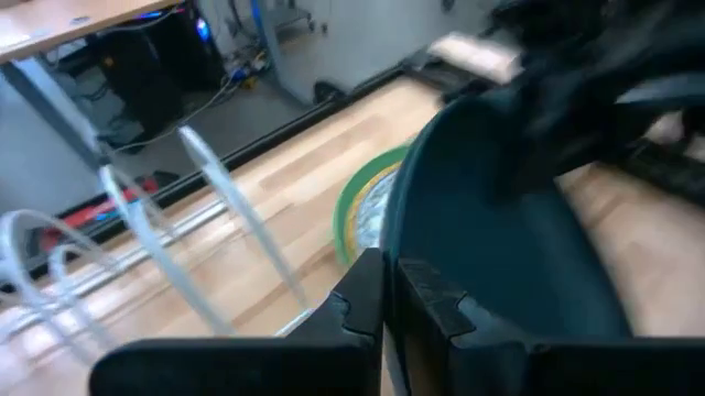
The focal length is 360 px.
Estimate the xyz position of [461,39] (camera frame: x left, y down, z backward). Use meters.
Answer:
(-0.214, -0.331, -0.723)

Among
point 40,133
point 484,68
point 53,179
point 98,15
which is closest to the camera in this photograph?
point 484,68

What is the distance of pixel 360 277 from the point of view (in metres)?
0.083

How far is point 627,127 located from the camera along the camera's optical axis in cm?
19.7

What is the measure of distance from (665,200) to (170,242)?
0.598 meters

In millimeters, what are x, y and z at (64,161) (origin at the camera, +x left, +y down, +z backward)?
(1761, -243, -2133)

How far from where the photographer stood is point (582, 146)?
207 millimetres

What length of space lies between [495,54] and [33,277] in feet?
2.621

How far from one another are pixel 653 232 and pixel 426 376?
0.431 meters

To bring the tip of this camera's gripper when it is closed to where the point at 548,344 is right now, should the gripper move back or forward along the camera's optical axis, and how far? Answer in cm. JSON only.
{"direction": "back", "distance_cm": 7.4}

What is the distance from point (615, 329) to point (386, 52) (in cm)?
257.7

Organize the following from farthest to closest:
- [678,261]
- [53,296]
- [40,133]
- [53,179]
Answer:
[40,133] > [53,179] > [53,296] > [678,261]

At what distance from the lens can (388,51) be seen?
2519mm

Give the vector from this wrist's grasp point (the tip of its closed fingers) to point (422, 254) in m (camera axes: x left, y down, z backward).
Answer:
(-0.015, 0.001, -0.025)

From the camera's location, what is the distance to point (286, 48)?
2751mm

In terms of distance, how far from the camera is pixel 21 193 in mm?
1983

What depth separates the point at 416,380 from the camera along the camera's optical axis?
77 mm

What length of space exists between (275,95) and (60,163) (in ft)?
4.467

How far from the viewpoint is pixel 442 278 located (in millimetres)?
83

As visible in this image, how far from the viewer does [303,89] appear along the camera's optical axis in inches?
90.71

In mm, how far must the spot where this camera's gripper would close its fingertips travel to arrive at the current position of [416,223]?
33

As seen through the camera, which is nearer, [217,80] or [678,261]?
[678,261]

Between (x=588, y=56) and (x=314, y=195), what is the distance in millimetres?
353

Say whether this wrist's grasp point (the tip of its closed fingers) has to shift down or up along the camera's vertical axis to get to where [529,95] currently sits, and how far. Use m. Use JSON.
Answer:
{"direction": "up", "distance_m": 0.083}

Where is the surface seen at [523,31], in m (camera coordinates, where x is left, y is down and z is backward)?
(-0.108, -0.109, -0.228)

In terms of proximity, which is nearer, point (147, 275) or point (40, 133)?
point (147, 275)
